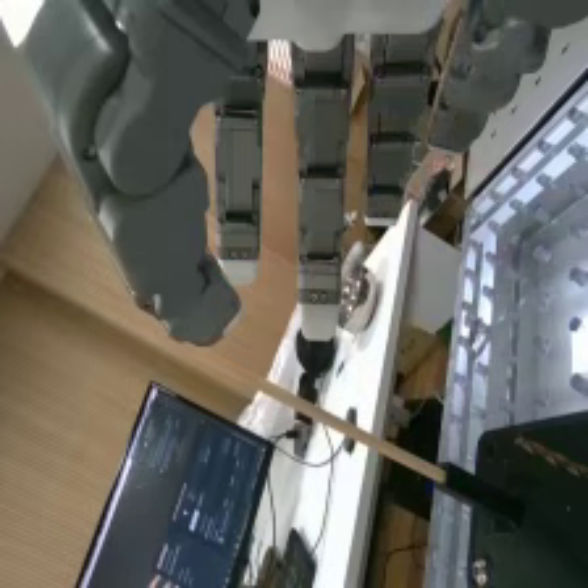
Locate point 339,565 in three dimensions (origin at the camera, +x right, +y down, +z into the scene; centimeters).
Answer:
(6.1, 29.9, 51.8)

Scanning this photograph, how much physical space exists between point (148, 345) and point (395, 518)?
1.73 meters

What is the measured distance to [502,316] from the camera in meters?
0.26

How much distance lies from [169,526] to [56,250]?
7.161ft

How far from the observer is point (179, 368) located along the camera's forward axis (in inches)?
101.96

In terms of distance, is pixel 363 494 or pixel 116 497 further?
pixel 116 497

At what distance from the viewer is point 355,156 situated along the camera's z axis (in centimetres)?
338.1

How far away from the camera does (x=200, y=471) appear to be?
83.2cm

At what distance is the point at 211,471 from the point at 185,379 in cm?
185.3

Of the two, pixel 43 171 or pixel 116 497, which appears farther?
pixel 43 171

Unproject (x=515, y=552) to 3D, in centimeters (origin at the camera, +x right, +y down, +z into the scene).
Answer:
(10.7, 9.6, 17.5)

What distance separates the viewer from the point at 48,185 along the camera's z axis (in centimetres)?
250.9

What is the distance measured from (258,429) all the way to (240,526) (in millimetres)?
177

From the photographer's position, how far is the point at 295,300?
2669 millimetres

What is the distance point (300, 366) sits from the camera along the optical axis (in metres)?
1.03

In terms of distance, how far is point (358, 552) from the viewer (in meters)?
0.50

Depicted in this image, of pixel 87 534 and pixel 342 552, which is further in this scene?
pixel 87 534

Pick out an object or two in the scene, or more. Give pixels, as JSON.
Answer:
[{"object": "chopstick", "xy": [353, 431]}]
